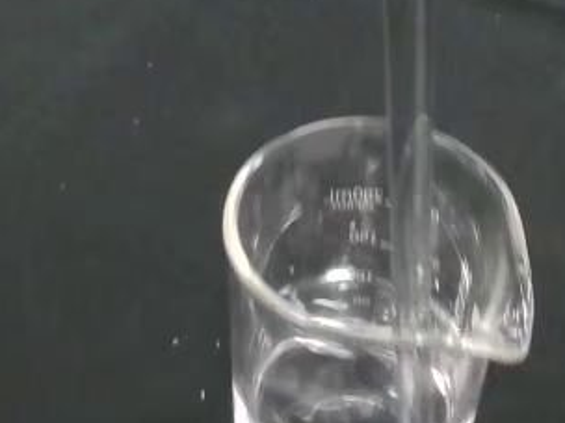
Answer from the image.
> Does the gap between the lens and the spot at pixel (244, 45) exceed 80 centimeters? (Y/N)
N
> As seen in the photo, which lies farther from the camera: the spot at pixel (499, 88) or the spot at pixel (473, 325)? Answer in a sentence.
I'd go with the spot at pixel (499, 88).
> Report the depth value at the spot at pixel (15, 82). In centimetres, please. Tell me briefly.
Approximately 42.5 centimeters.
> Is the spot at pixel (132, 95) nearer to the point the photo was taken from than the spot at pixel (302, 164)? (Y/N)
N
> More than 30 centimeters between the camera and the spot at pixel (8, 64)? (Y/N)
Y
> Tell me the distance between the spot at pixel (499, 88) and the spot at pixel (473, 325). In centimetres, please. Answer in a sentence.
My estimate is 16.9 centimeters.
